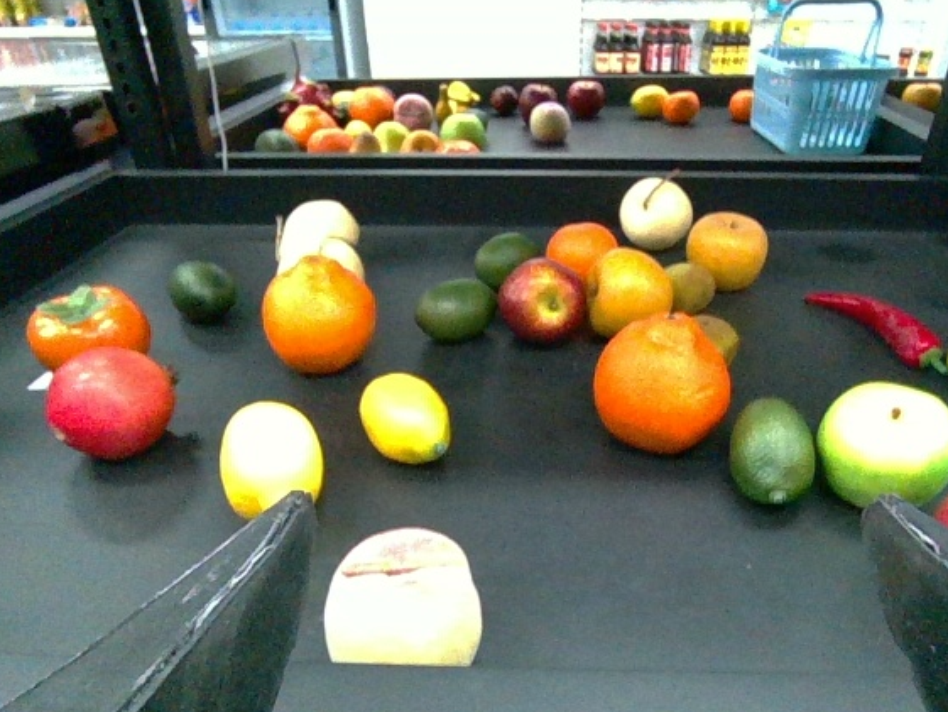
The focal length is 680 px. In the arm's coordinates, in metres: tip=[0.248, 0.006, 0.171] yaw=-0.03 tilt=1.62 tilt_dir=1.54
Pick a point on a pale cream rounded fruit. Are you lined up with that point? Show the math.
Pale cream rounded fruit: at (403, 596)
Going straight down, the gripper lands: below the picture
Error right in the picture ≈ -0.076 m
Error up in the picture ≈ 0.166 m
Picture right, in the arm's axes = (cos(yaw), sin(yaw)) = (cos(-0.03), sin(-0.03)) = (1.000, -0.030)
Picture up, in the arm's axes = (-sin(yaw), cos(yaw)) = (0.030, 1.000)
Move = error right * picture right + error up * picture up = -0.076 * (1.000, -0.030) + 0.166 * (0.030, 1.000) = (-0.071, 0.168) m
Target = tip + move = (0.248, 0.006) + (-0.071, 0.168) = (0.177, 0.174) m
Length of the move = sqrt((-0.071)^2 + 0.168^2) = 0.182 m
Lined up (within 0.02 m)? 0.182 >= 0.02, so no
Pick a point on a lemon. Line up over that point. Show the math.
Lemon: at (406, 415)
Going straight down, the gripper lands: below the picture
Error right in the picture ≈ -0.104 m
Error up in the picture ≈ 0.341 m
Picture right, in the arm's axes = (cos(yaw), sin(yaw)) = (cos(-0.03), sin(-0.03)) = (1.000, -0.030)
Picture up, in the arm's axes = (-sin(yaw), cos(yaw)) = (0.030, 1.000)
Move = error right * picture right + error up * picture up = -0.104 * (1.000, -0.030) + 0.341 * (0.030, 1.000) = (-0.094, 0.344) m
Target = tip + move = (0.248, 0.006) + (-0.094, 0.344) = (0.154, 0.350) m
Length of the move = sqrt((-0.094)^2 + 0.344^2) = 0.357 m
Already lined up (within 0.02 m)? 0.357 >= 0.02, so no
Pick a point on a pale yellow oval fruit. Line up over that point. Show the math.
Pale yellow oval fruit: at (271, 457)
Going straight down, the gripper lands: below the picture
Error right in the picture ≈ -0.184 m
Error up in the picture ≈ 0.285 m
Picture right, in the arm's axes = (cos(yaw), sin(yaw)) = (cos(-0.03), sin(-0.03)) = (1.000, -0.030)
Picture up, in the arm's axes = (-sin(yaw), cos(yaw)) = (0.030, 1.000)
Move = error right * picture right + error up * picture up = -0.184 * (1.000, -0.030) + 0.285 * (0.030, 1.000) = (-0.175, 0.291) m
Target = tip + move = (0.248, 0.006) + (-0.175, 0.291) = (0.073, 0.297) m
Length of the move = sqrt((-0.175)^2 + 0.291^2) = 0.340 m
Already lined up (within 0.02 m)? 0.340 >= 0.02, so no
